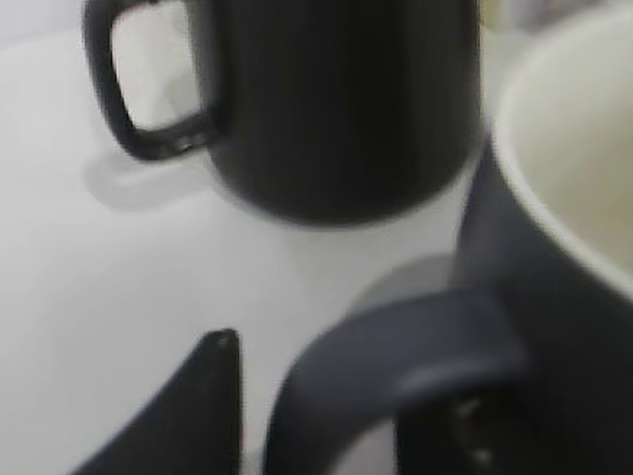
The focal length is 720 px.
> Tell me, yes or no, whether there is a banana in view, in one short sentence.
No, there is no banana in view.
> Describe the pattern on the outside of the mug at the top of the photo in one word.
Plain
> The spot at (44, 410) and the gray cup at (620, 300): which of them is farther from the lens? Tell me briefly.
Looks like the spot at (44, 410).
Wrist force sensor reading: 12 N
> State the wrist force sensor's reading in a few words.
It reads 12 N.
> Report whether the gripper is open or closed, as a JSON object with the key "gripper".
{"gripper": "open"}
